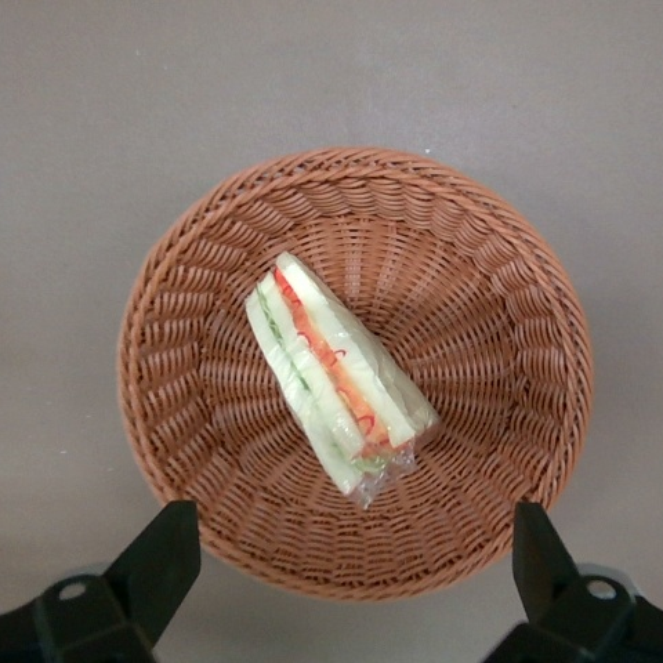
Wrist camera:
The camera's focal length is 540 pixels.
Input: What's the spacing between the jaw tips and the round reddish-brown wicker basket at pixel (431, 258) (cm)? Leave out the unit.
Output: 21.9
